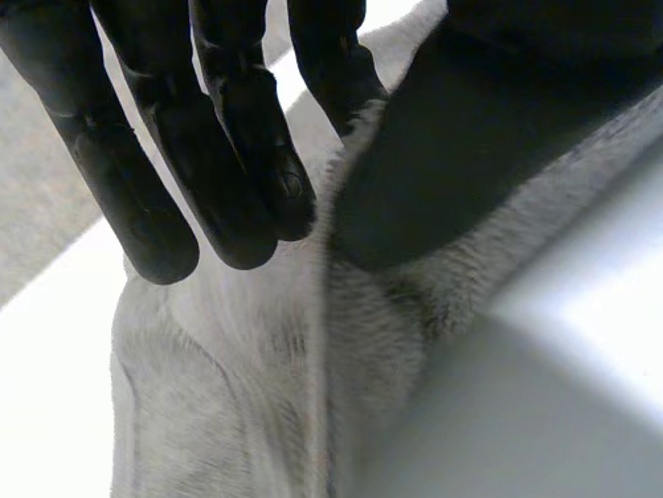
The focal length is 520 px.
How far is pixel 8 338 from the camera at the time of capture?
495 mm

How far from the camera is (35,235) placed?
0.608 metres

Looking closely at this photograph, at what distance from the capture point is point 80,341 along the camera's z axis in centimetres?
38.4

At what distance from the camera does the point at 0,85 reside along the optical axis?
0.557 m

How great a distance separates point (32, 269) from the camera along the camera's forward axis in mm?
614

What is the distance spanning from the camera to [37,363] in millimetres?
395

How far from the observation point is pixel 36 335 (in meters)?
0.448

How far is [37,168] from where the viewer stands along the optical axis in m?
0.592

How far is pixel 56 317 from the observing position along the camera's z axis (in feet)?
1.497
